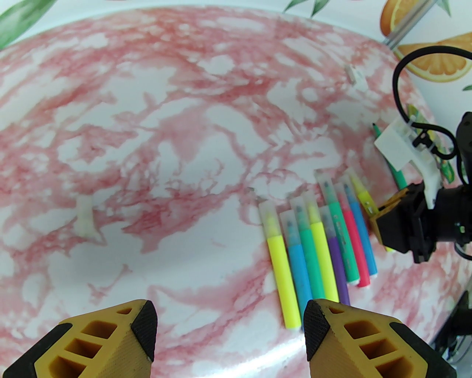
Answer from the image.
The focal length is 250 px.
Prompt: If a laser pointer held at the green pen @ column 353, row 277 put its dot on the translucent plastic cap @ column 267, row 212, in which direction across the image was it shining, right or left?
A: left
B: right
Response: A

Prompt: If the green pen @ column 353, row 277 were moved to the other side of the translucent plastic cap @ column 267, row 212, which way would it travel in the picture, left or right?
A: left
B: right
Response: A

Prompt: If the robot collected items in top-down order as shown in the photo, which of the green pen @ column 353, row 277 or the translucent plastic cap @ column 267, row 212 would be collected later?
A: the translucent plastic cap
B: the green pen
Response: B

